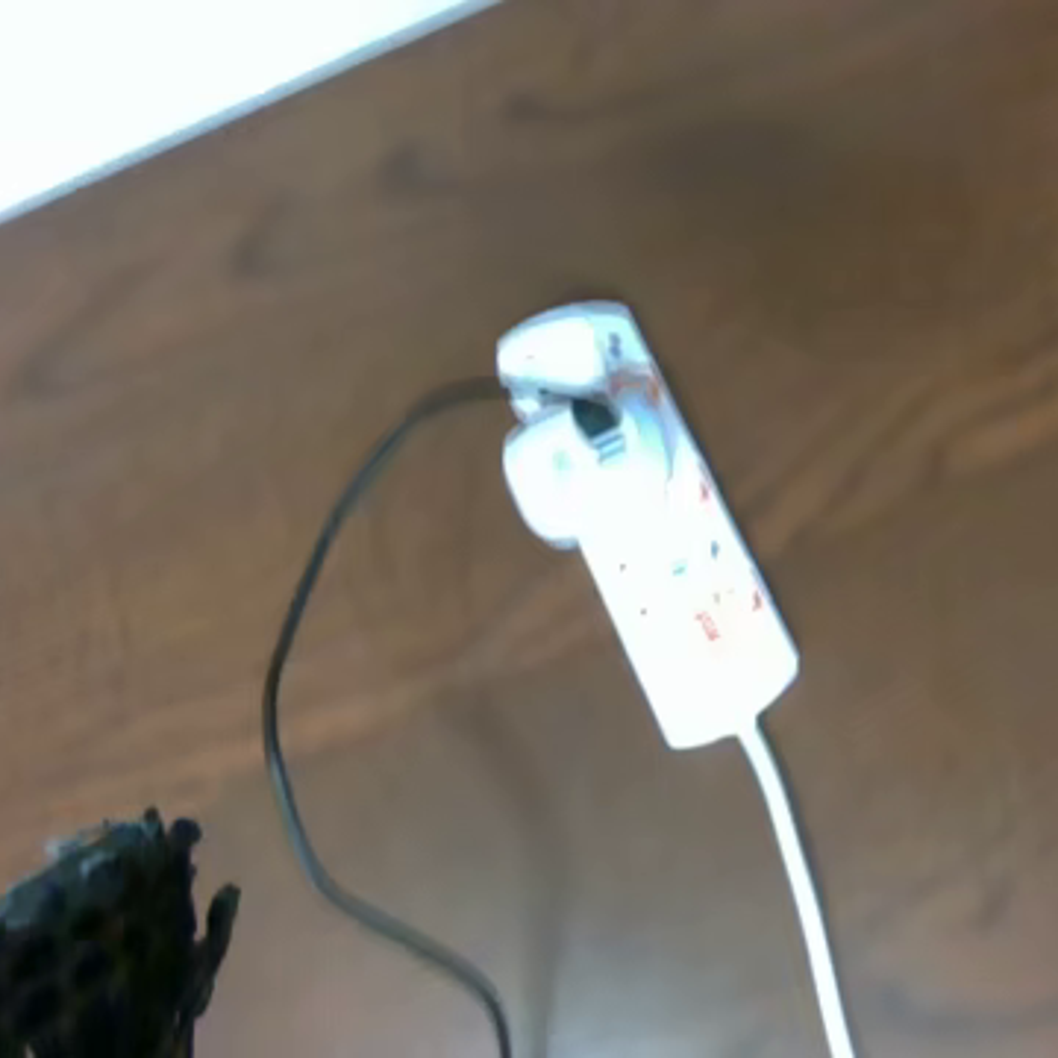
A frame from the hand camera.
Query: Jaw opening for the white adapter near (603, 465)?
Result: 7 cm
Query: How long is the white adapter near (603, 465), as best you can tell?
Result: 21 cm
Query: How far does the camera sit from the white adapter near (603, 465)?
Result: 40 cm
